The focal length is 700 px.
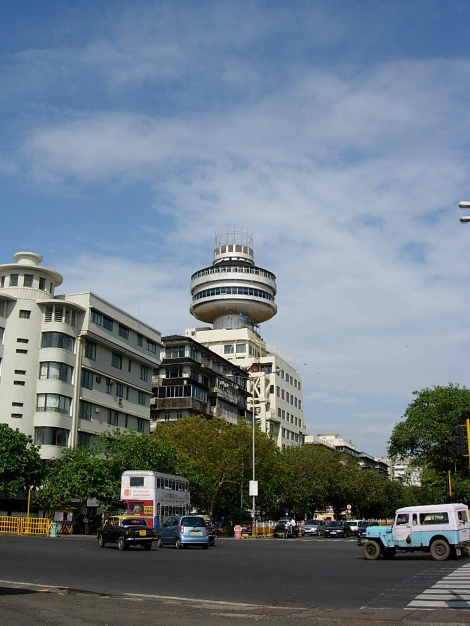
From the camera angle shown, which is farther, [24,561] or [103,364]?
[103,364]

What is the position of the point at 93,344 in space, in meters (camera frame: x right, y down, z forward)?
(-12.82, 2.83, 63.66)

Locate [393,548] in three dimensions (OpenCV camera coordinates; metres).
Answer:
(6.08, 9.04, 27.00)

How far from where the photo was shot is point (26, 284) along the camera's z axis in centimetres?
6062

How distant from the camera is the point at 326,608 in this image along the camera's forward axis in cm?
1308

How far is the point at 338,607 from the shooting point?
13164mm

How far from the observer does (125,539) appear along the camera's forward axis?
31.2 metres

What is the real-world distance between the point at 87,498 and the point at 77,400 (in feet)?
43.8

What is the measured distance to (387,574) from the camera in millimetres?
20141

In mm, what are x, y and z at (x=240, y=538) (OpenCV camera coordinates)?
(457, 17817, 55406)

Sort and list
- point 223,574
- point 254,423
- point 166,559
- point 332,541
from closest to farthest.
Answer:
1. point 223,574
2. point 166,559
3. point 332,541
4. point 254,423

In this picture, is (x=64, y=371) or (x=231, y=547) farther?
(x=64, y=371)

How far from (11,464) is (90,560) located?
26459mm

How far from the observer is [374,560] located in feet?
87.4

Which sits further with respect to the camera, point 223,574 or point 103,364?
point 103,364

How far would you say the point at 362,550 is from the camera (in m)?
31.2

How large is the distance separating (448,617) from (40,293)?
53.4 metres

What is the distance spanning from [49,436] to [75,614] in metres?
47.0

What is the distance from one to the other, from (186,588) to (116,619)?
16.7 feet

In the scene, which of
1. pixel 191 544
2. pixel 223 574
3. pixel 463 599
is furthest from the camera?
pixel 191 544

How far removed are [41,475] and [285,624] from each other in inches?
1677

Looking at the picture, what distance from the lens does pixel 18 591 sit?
49.5 ft

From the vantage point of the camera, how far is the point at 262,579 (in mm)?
18484
